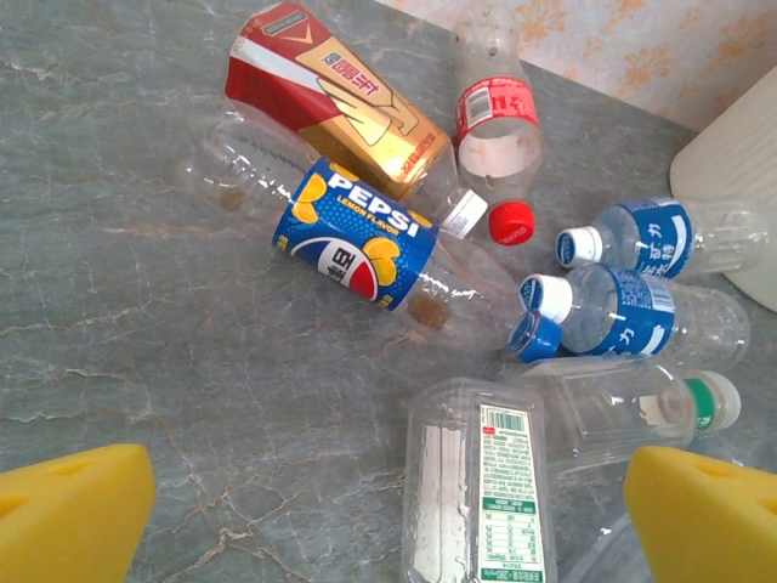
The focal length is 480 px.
Q: Hey, is the hand aimed at the red cap to within about 5 cm? Return JSON.
A: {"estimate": false}
Q: Hey, is the hand aimed at the green-and-white label at (511, 535) to within about 4.8 cm? Return JSON.
A: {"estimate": false}
